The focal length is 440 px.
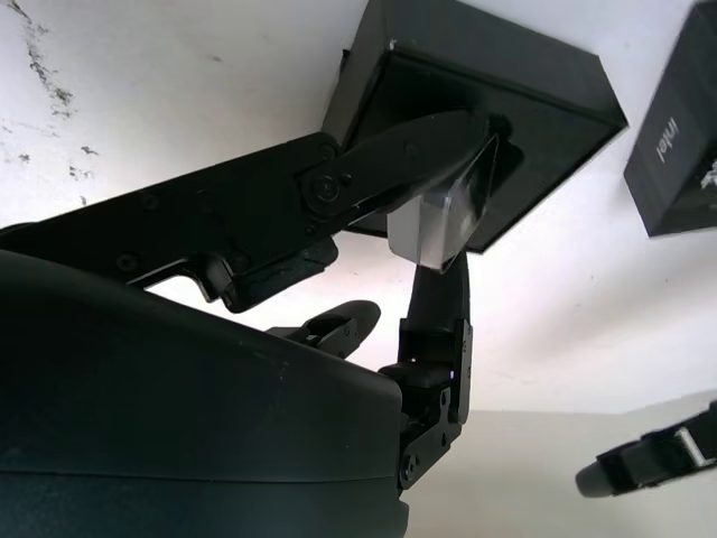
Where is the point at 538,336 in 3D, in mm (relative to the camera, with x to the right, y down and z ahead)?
(169, 65, 434)

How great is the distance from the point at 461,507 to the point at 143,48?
39.23 inches

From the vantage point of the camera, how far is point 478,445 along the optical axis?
98.7cm

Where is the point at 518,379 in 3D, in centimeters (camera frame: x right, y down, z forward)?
(19.6, 14.1, 57.1)

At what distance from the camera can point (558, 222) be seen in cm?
26.1

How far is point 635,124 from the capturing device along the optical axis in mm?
194

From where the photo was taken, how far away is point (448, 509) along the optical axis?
2.985ft

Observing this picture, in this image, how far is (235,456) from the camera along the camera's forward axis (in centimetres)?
6.4

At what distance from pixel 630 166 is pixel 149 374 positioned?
231 mm

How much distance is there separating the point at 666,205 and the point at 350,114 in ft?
0.459

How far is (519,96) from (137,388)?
0.413 feet

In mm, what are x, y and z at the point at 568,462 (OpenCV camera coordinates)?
(459, 437, 997)

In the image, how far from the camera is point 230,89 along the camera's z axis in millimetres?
172

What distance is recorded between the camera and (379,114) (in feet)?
0.446

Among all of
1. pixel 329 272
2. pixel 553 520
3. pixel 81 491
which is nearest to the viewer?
pixel 81 491

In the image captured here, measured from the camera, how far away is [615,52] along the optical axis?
0.161 meters

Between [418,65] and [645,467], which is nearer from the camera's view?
[418,65]

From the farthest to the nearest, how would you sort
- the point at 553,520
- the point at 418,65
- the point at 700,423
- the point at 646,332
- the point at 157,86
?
the point at 553,520, the point at 646,332, the point at 700,423, the point at 157,86, the point at 418,65

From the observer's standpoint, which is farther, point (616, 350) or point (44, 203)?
point (616, 350)

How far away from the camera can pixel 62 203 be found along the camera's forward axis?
22.7 cm

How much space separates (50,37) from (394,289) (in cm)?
24.1

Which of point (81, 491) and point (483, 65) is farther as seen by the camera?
point (483, 65)

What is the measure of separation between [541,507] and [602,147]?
101.5 cm
